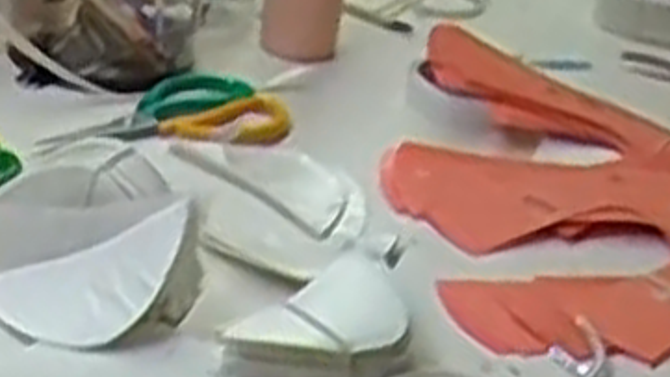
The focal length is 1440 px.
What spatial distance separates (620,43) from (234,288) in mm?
603

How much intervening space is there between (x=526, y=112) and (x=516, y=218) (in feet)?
0.455

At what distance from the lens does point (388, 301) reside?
778mm

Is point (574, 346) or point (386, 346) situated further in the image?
point (574, 346)

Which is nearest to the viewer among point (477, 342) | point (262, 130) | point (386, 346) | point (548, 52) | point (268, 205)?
point (386, 346)

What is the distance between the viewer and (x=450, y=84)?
3.570 ft

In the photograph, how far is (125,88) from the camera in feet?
3.490

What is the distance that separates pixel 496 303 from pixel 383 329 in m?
0.126

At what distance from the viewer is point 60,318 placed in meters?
0.749

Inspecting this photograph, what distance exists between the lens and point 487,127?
3.572 ft

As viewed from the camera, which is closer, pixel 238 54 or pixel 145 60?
pixel 145 60

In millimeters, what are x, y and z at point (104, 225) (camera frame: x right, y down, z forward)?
(-125, 20, 780)

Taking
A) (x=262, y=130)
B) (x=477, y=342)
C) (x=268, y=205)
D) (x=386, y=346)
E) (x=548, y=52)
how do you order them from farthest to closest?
(x=548, y=52) > (x=262, y=130) > (x=268, y=205) > (x=477, y=342) > (x=386, y=346)

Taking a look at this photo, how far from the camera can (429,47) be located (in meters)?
1.097

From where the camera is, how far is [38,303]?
751 mm

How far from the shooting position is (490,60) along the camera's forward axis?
43.03 inches

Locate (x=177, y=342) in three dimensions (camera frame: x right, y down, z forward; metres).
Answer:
(-0.082, 0.080, 0.751)

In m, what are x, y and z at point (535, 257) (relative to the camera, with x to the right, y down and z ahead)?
(0.128, 0.044, 0.939)

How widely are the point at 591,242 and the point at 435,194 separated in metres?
0.105

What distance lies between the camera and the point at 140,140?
98.7cm

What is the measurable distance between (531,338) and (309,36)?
40.8cm

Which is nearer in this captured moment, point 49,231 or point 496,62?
point 49,231

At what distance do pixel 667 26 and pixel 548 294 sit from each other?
1.861 feet
